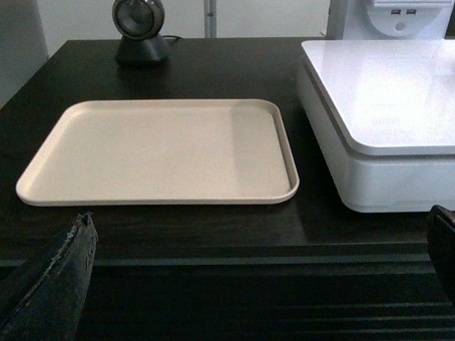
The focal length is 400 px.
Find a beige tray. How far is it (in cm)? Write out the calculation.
Position in the image: (111, 152)
Edges: (37, 153), (289, 151)
Apparent size = sqrt((289 - 37)**2 + (153 - 151)**2) = 252 px
Physical size ~ 30.1 cm
Distance from the camera = focal length * physical size / apparent size = 400 * 30.1 / 252 = 47.8 cm
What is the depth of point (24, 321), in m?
0.070
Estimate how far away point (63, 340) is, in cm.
8.4
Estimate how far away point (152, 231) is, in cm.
39.0
